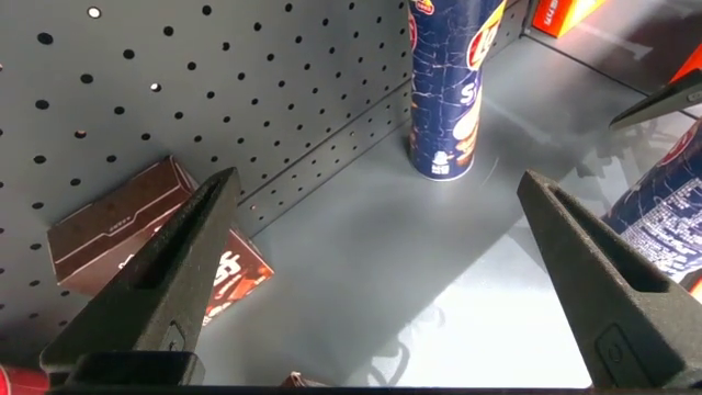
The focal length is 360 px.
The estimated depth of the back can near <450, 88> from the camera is 0.265 m.
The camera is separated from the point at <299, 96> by 0.298 m.
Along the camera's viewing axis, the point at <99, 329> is 0.067 m out.
